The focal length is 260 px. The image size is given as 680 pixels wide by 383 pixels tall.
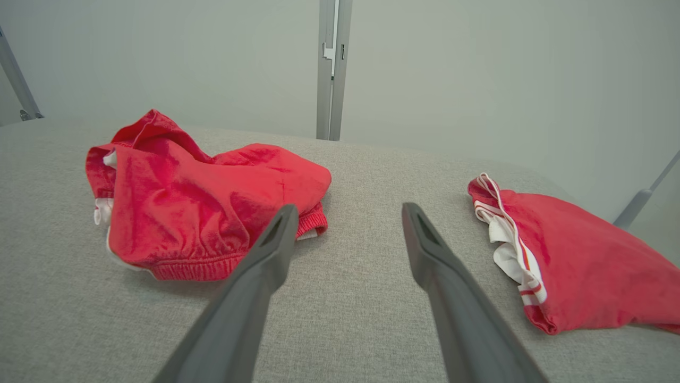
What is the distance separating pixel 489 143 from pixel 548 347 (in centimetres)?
64.2

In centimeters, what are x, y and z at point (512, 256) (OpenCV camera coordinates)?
(16.2, 6.1, 23.9)

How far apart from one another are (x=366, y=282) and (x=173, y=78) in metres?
0.770

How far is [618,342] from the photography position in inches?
7.83

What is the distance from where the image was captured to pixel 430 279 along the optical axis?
82mm

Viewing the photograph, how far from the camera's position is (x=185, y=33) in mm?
632

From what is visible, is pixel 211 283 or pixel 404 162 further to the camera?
pixel 404 162

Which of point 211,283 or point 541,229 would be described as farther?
point 541,229

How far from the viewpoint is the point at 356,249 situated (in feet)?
0.807

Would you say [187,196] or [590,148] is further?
[590,148]

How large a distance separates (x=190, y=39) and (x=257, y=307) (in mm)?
782

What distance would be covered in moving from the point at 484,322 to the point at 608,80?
2.899ft

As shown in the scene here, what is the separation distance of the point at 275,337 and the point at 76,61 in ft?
3.175

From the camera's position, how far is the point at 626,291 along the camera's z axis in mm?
218

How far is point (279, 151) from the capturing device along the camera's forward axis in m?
0.273

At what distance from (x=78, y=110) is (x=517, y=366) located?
113.6cm

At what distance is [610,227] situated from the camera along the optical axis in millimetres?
279

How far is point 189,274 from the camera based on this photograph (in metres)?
0.175

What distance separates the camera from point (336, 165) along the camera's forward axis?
0.372 meters

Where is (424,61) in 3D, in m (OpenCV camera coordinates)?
(0.209, -0.312, 0.626)

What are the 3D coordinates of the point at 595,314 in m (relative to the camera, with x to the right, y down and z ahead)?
(0.210, 0.100, 0.202)

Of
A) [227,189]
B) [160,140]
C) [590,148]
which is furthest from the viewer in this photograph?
[590,148]

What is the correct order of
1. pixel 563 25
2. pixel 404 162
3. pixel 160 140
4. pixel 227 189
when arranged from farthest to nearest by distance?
pixel 563 25
pixel 404 162
pixel 160 140
pixel 227 189
